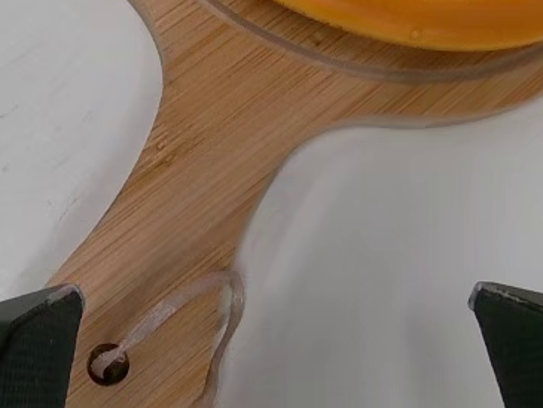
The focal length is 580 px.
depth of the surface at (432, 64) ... 16.3 cm
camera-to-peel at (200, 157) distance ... 14.7 cm
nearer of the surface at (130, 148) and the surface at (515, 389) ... the surface at (515, 389)
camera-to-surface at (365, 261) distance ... 15.7 cm
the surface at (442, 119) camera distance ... 16.6 cm
